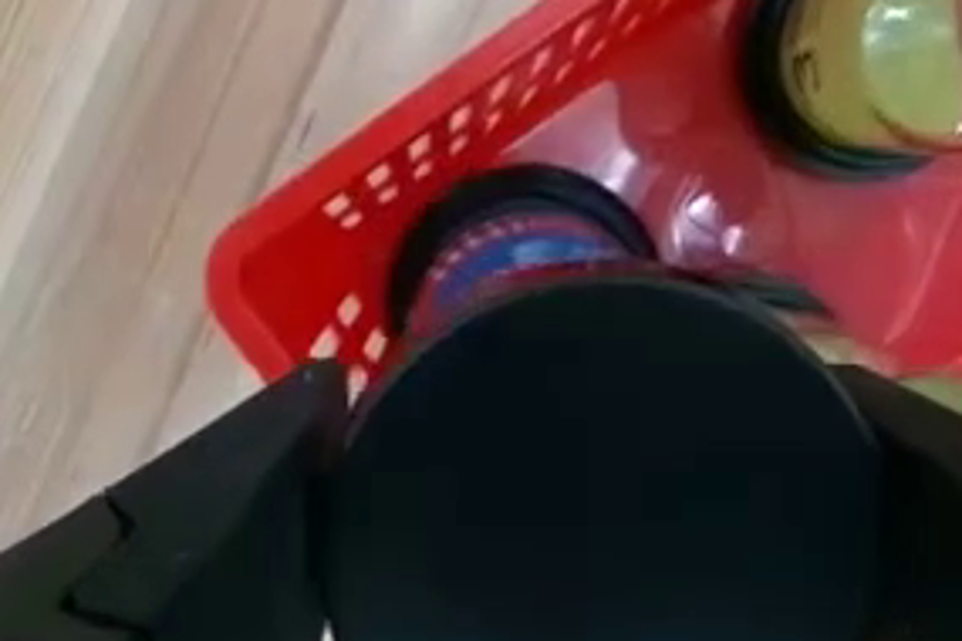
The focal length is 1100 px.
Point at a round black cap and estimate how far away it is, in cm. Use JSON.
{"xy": [612, 592], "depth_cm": 8.6}
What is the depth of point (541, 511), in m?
0.085
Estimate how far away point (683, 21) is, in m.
0.199
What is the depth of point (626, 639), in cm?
8.6
